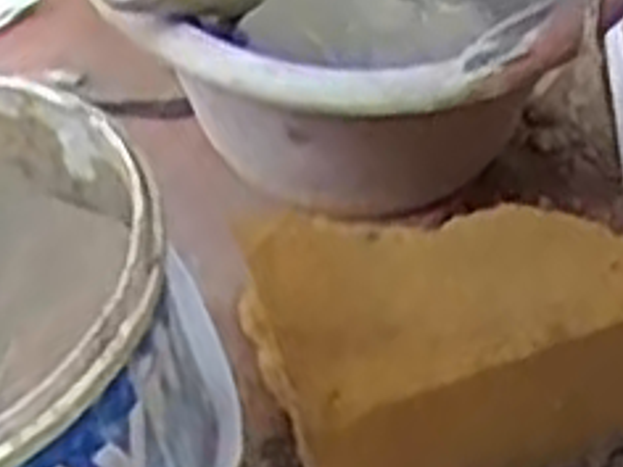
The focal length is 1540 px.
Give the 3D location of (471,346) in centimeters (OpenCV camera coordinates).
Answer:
(6.0, 4.3, 57.8)

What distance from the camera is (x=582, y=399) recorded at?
603 mm

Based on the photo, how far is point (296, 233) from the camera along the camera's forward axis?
65.0 centimetres

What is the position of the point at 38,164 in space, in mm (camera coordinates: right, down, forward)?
(-99, -25, 568)

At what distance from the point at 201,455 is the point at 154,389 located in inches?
1.75

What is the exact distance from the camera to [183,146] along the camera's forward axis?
0.778m

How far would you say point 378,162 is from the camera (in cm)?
70.1

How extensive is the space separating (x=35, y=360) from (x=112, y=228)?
5.6 centimetres

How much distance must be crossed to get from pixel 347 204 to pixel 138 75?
16.0 centimetres

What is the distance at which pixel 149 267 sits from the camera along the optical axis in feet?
1.579

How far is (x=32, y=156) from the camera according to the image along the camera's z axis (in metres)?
0.567

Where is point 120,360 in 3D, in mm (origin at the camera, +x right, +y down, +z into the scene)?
(-57, 38, 466)

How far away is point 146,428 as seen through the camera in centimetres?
50.2

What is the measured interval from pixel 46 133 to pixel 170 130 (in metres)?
0.224

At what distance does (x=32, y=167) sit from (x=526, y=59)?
19.3 cm

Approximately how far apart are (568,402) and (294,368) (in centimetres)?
11.2

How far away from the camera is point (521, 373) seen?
0.583 m

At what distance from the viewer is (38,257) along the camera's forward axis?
22.11 inches
